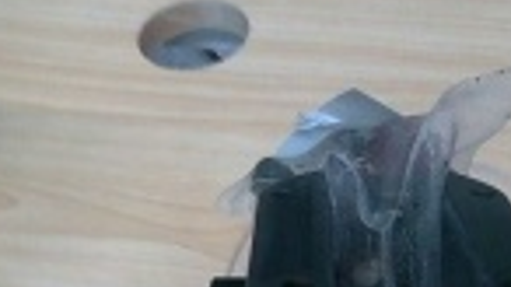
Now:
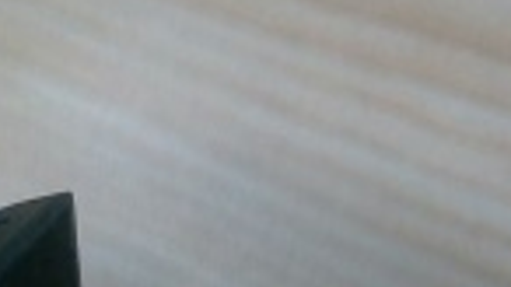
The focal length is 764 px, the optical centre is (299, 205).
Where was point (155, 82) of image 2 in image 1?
out of view
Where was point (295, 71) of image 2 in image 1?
out of view
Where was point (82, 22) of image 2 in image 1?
out of view
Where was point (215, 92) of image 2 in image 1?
out of view
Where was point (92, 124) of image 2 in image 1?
out of view
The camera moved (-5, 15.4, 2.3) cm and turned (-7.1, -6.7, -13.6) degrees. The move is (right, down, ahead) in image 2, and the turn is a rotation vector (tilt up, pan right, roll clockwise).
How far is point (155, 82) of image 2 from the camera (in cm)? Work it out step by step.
Match in image 1: out of view, so can't triangulate
Estimated depth: about 14.7 cm
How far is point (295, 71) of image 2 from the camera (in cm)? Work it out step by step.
Match in image 1: out of view, so can't triangulate
Estimated depth: about 14.7 cm
